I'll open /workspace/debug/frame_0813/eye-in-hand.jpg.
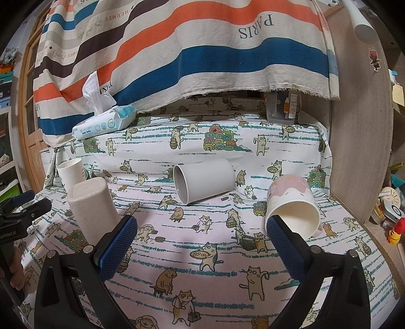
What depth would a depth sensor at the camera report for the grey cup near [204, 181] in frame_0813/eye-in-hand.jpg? From the lens, the grey cup near [204, 181] in frame_0813/eye-in-hand.jpg is about 28.5 centimeters away.
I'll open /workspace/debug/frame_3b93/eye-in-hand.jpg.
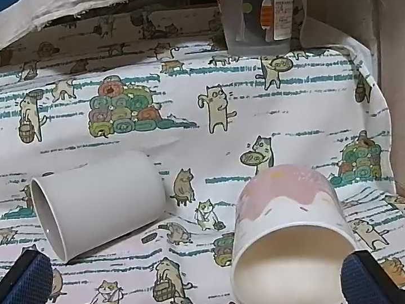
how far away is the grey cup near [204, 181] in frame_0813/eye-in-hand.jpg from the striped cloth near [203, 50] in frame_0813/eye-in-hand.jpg The actual distance between the striped cloth near [203, 50] in frame_0813/eye-in-hand.jpg and the grey cup near [204, 181] in frame_0813/eye-in-hand.jpg is close to 26.7 centimeters.
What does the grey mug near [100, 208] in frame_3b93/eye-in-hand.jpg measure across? Edge to edge, the grey mug near [100, 208] in frame_3b93/eye-in-hand.jpg spans 7.3 centimeters.
